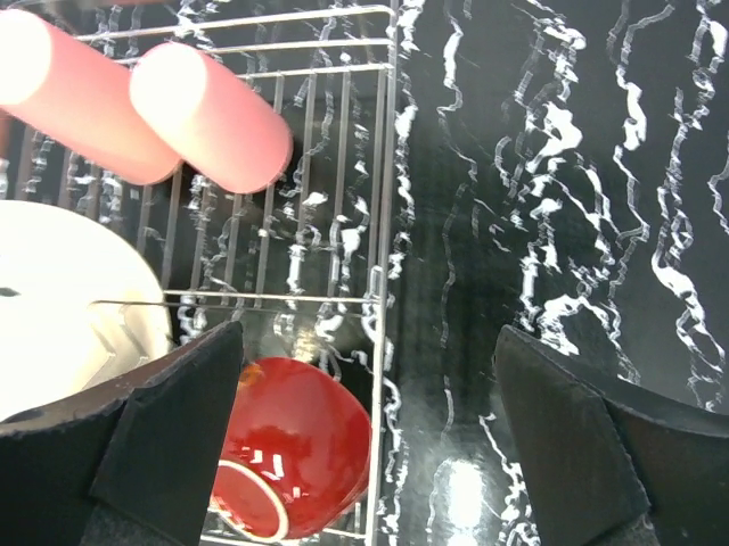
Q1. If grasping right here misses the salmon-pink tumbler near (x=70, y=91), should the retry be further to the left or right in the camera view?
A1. left

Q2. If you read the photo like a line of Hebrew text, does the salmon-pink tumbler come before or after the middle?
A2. after

